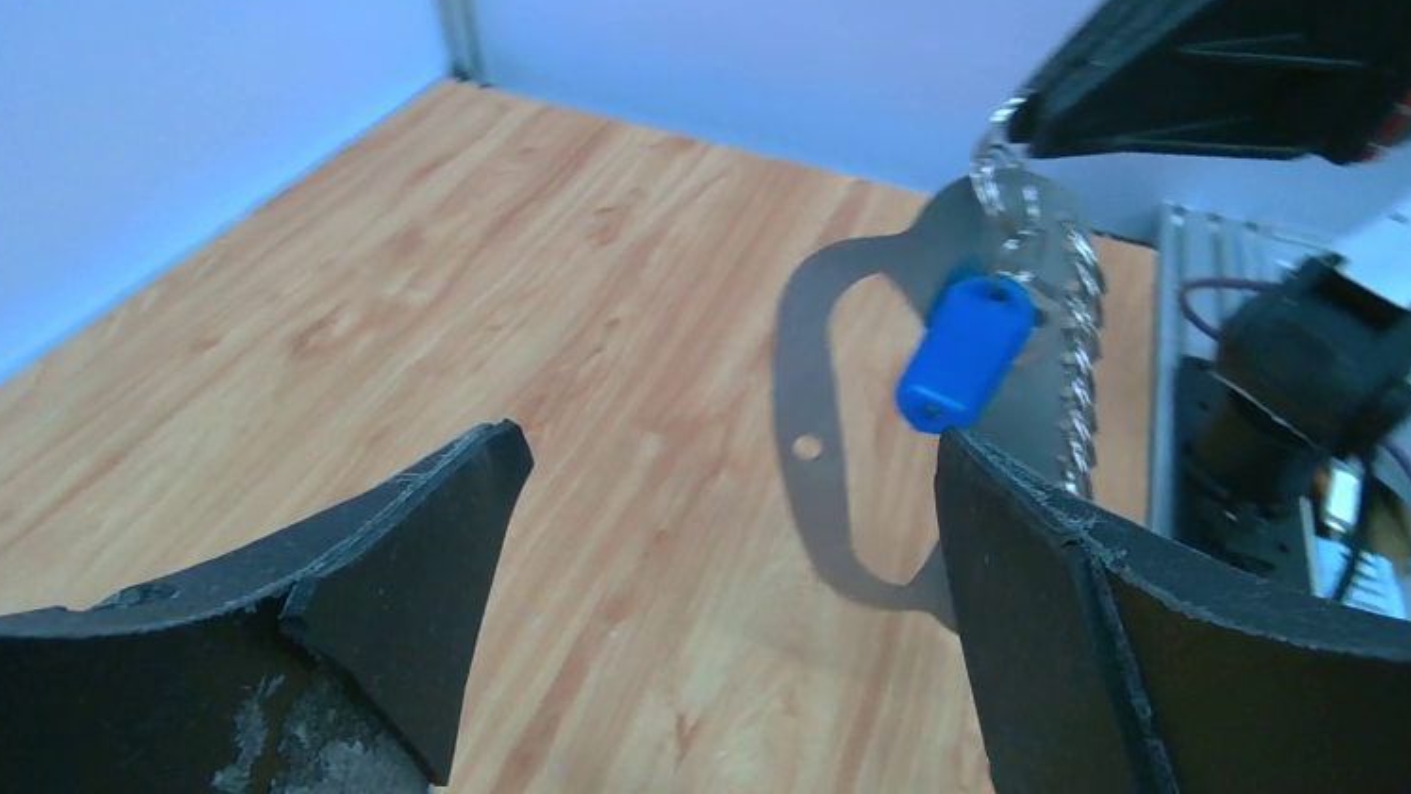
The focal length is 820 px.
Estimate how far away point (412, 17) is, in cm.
80.8
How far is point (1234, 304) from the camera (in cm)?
62.1
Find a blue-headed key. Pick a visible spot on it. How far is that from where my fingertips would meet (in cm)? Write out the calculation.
Where the fingertips would meet: pixel (720, 444), depth ≈ 14.9 cm
Blue-headed key: pixel (981, 317), depth ≈ 19.5 cm
Forward = object depth - fingertip depth = 19.5 - 14.9 = 4.6 cm
Right of the fingertips ≈ 6.2 cm
Down from the fingertips ≈ -2.5 cm
Straight-line distance = sqrt(forward^2 + right^2 + down^2) = sqrt(4.6^2 + 6.2^2 + (-2.5)^2) = 8.1 cm
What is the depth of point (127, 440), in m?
0.497
